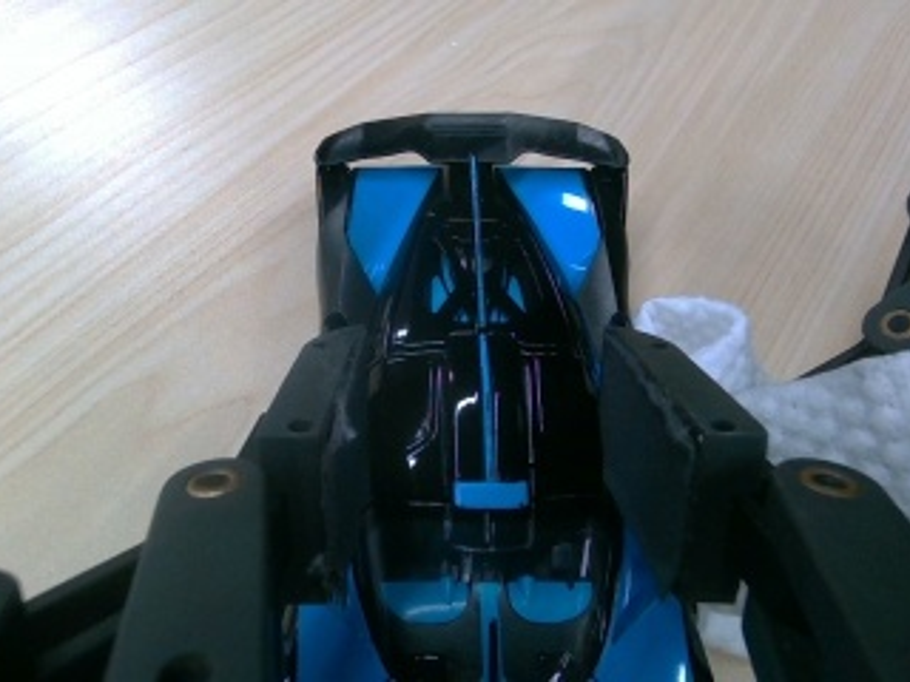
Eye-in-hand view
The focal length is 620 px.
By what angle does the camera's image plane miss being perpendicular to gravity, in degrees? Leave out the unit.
31
